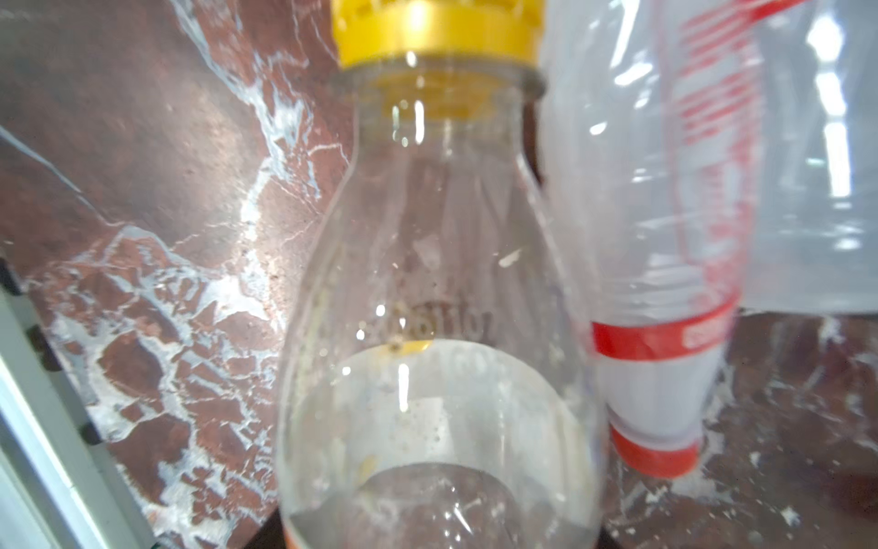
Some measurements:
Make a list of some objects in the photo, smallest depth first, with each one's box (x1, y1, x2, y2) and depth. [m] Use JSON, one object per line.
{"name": "clear plastic container", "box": [538, 0, 761, 477], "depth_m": 0.073}
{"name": "plastic bottle red cap", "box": [610, 425, 702, 479], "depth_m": 0.119}

